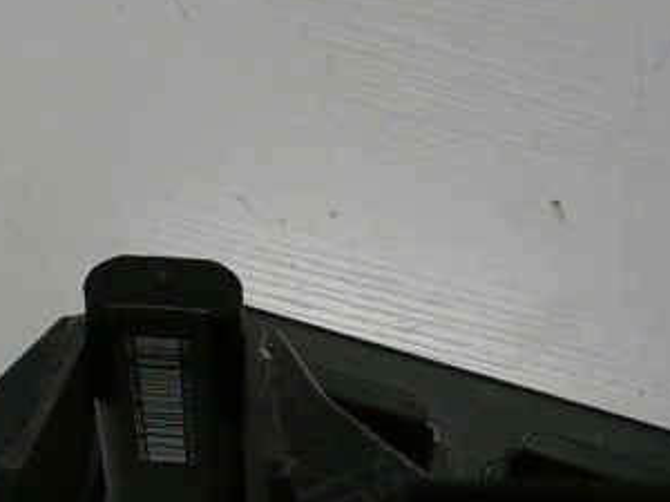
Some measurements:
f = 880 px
measured depth of pixel [351, 181] = 37 cm
pixel [584, 139] distance from viewpoint = 38 cm
less depth (pixel [112, 353] vs pixel [264, 155]) = pixel [112, 353]
